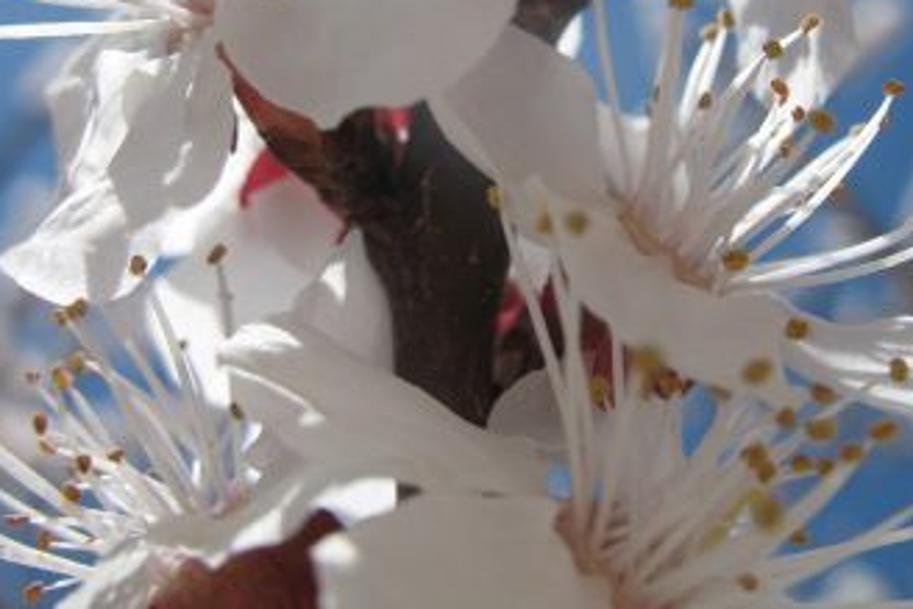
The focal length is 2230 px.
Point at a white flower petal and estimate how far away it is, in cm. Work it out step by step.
Location: (366, 415)
Opposite edges: (221, 354), (541, 488)
Span in the image = √((541 - 221)² + (488 - 354)²) = 347 px
True span ≈ 1.1 cm
Distance from the camera = focal length × true span / span in the image = 2230 × 1.1 / 347 = 7.1 cm
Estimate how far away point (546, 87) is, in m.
0.076
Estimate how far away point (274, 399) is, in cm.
7.0
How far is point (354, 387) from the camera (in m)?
0.071
